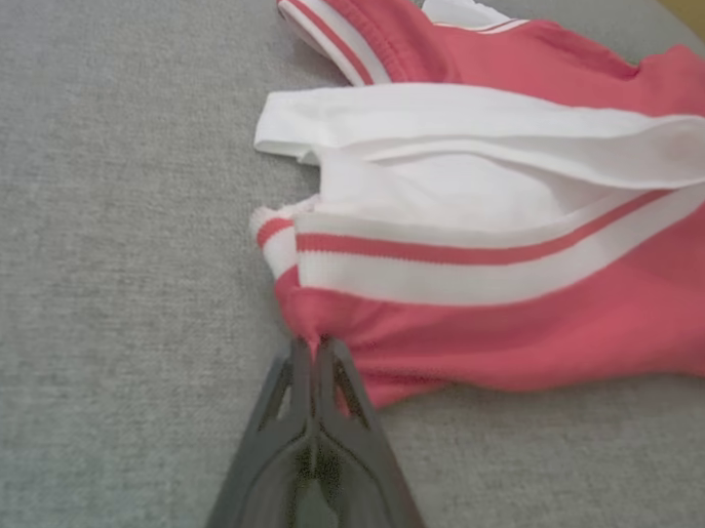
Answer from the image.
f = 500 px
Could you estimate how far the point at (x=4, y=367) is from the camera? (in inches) 3.5 inches, roughly.
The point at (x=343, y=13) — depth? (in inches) I'd say 7.8 inches.
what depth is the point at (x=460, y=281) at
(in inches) Depth: 4.6 inches.
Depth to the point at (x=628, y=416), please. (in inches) It's 5.1 inches away.
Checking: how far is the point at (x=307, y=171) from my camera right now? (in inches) It's about 6.1 inches away.
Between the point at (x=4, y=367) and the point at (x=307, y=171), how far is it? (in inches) About 3.8 inches.
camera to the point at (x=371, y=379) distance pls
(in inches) The camera is 4.4 inches from the point at (x=371, y=379).
